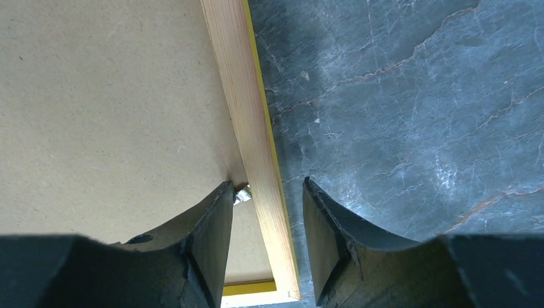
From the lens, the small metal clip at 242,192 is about 156 millimeters away.
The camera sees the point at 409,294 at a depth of 40 millimeters.
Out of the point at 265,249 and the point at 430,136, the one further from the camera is the point at 265,249.
